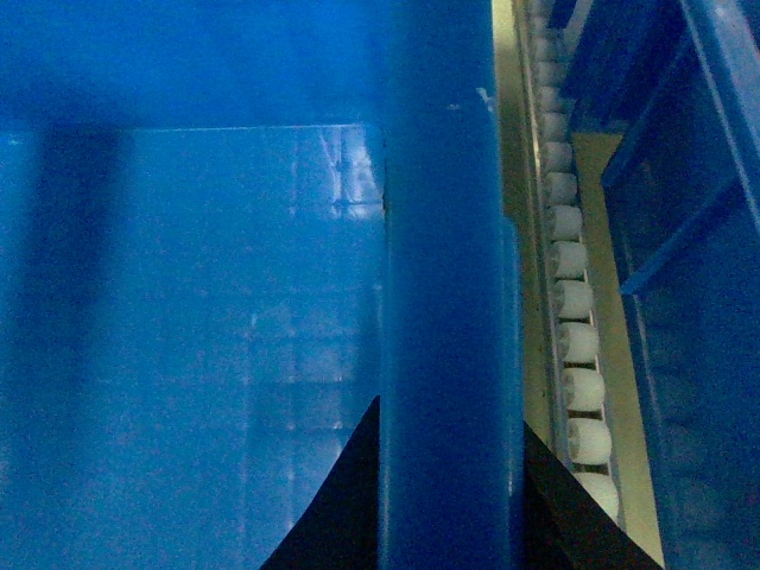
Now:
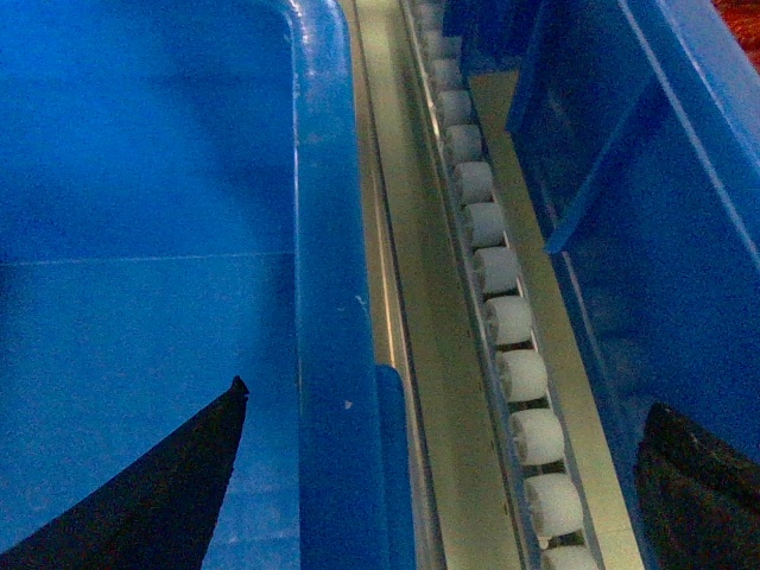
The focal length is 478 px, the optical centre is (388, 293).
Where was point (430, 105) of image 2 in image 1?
[536, 149]
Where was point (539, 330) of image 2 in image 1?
[603, 360]
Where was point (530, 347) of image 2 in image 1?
[593, 368]
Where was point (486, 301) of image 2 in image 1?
[561, 323]
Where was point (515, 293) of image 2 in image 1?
[587, 322]
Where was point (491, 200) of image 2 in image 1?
[577, 240]
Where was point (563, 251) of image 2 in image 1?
[635, 294]
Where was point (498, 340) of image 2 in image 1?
[567, 357]
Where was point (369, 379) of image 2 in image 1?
moved
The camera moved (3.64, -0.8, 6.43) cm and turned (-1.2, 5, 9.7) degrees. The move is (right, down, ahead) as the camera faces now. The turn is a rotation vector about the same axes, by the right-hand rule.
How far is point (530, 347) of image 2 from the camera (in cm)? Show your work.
Same point in image 1: (593, 368)
Lens distortion: small
Corrected for the turn = (593, 368) rotated by (1.2, -5, -9.7) degrees = (553, 325)
Parallax in x = 553 - 530 = 23 px
Pixels from centre = 553 - 388 = 165 px
Depth = (focal length * move right - pixels from centre * move ahead) / parallax = (478 * 3.64 - 165 * 6.43) / 23 = (1739.92 - 1060.95) / 23 = 678.97 / 23 = 29.5 cm
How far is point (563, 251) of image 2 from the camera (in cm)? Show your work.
Same point in image 1: (635, 294)
Lens distortion: small
Corrected for the turn = (635, 294) rotated by (1.2, -5, -9.7) degrees = (581, 248)
Parallax in x = 581 - 563 = 18 px
Pixels from centre = 581 - 388 = 193 px
Depth = (focal length * move right - pixels from centre * move ahead) / parallax = (478 * 3.64 - 193 * 6.43) / 18 = (1739.92 - 1240.99) / 18 = 498.93 / 18 = 27.7 cm
